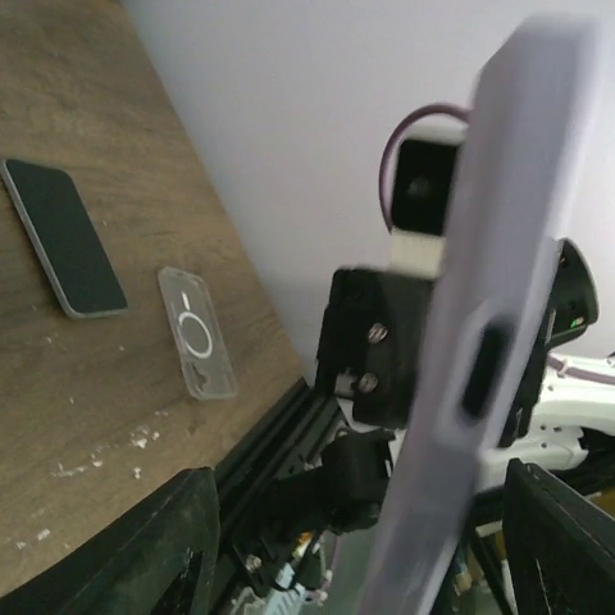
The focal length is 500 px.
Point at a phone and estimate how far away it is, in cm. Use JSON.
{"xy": [46, 197], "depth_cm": 42.8}
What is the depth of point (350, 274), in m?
0.220
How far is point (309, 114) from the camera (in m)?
0.775
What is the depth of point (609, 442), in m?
0.481
